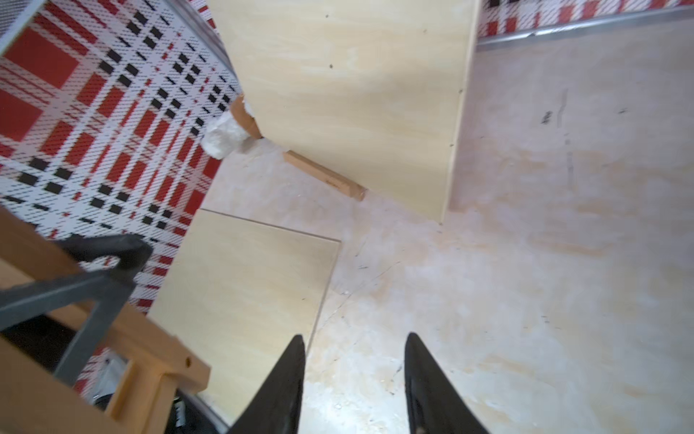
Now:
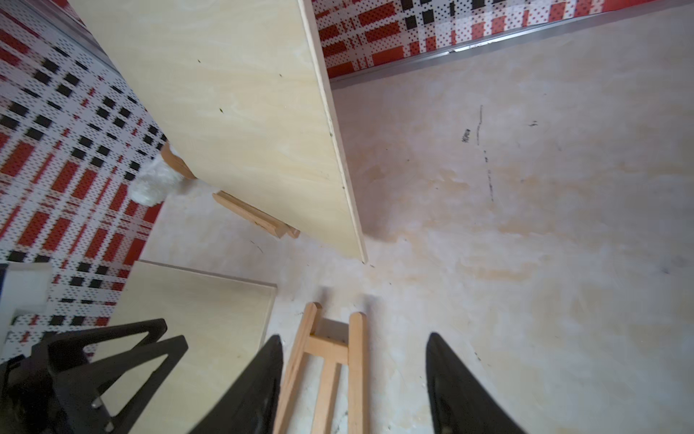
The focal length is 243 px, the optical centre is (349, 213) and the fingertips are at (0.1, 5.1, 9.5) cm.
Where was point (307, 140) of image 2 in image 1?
[427, 96]
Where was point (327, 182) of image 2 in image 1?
[434, 139]
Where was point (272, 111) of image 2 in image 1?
[397, 67]
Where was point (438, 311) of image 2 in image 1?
[507, 277]
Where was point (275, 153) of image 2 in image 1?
[380, 110]
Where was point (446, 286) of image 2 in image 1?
[516, 256]
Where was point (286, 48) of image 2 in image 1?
[445, 5]
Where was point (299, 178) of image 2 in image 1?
[399, 136]
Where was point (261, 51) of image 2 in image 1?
[410, 7]
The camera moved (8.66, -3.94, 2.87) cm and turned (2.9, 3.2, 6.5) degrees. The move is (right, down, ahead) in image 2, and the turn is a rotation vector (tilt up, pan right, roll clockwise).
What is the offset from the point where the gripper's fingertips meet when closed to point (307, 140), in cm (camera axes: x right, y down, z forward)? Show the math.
Match in image 1: (427, 96)
Lens distortion: small
Without the rotation = (427, 96) rotated by (-2.9, -3.2, -6.5) degrees = (398, 105)
Parallax in x = 398 - 307 = 91 px
Pixels from centre = 398 - 349 = 49 px
Depth = (focal length * move right - pixels from centre * move ahead) / parallax = (243 * 8.66 - 49 * 2.87) / 91 = (2104.38 - 140.63) / 91 = 1963.75 / 91 = 21.6 cm
Right of the camera: about -3.7 cm
Down from the camera: about -6.1 cm
Offset = (right, down, depth) - fingertips = (-3.7, -6.1, 21.6) - (0.1, 5.1, 9.5) = (-3.8, -11.2, 12.1) cm
Between the fingers? no
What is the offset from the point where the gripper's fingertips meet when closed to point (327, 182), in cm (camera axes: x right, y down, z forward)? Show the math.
Match in image 1: (434, 139)
Lens distortion: small
Without the rotation = (434, 139) rotated by (-2.9, -3.2, -6.5) degrees = (410, 145)
Parallax in x = 410 - 327 = 83 px
Pixels from centre = 410 - 349 = 61 px
Depth = (focal length * move right - pixels from centre * move ahead) / parallax = (243 * 8.66 - 61 * 2.87) / 83 = (2104.38 - 175.07) / 83 = 1929.31 / 83 = 23.2 cm
Right of the camera = (x - centre x) * depth / focal length = (327 - 349) * 23.2 / 243 = -2.1 cm
Down from the camera = (y - centre y) * depth / focal length = (182 - 213) * 23.2 / 243 = -3.0 cm
Offset = (right, down, depth) - fingertips = (-2.1, -3.0, 23.2) - (0.1, 5.1, 9.5) = (-2.2, -8.1, 13.7) cm
Between the fingers? no
